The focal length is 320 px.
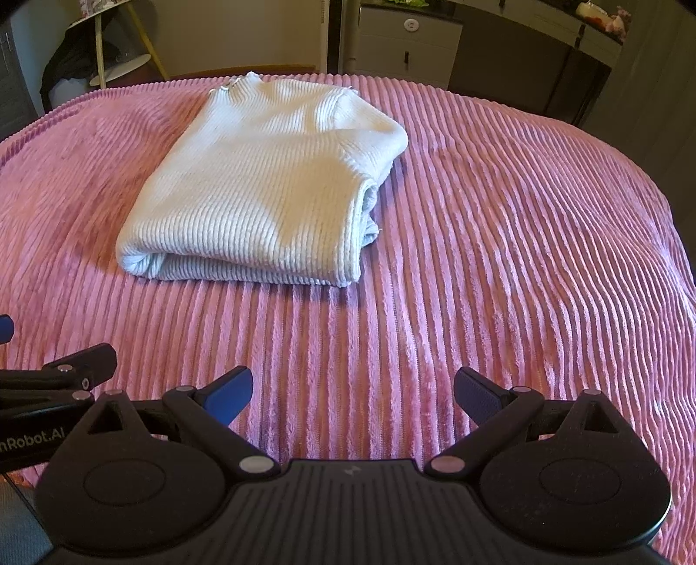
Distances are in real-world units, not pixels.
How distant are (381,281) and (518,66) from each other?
183.0 centimetres

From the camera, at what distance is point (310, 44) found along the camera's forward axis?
1.341m

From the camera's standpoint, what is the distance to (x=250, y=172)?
20.8 centimetres

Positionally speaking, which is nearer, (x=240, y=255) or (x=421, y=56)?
(x=240, y=255)

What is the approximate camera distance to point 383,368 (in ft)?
0.625

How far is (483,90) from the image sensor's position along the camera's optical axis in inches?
56.93

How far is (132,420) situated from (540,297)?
10.66 inches

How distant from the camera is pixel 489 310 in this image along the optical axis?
22.5 cm

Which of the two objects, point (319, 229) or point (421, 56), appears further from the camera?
point (421, 56)

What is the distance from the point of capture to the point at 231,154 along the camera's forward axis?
22.8 centimetres

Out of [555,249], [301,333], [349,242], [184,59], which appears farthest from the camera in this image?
[184,59]

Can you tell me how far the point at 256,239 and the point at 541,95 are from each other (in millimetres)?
2014

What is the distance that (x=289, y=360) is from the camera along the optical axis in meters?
0.193

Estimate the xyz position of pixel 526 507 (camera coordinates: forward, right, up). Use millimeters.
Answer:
(41, 30, -36)

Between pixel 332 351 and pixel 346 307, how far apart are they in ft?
0.100

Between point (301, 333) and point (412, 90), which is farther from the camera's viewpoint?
point (412, 90)

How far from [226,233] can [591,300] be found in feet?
0.958

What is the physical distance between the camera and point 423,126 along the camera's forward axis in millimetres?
337

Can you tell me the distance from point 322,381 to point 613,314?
0.847ft

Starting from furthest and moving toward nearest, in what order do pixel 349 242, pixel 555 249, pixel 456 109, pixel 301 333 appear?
pixel 456 109 > pixel 555 249 > pixel 301 333 > pixel 349 242

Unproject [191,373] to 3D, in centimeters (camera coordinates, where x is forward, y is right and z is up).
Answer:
(18.5, -10.3, -5.1)

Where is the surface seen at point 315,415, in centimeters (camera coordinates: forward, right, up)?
(17.9, -2.2, -7.1)

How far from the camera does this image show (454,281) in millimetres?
234
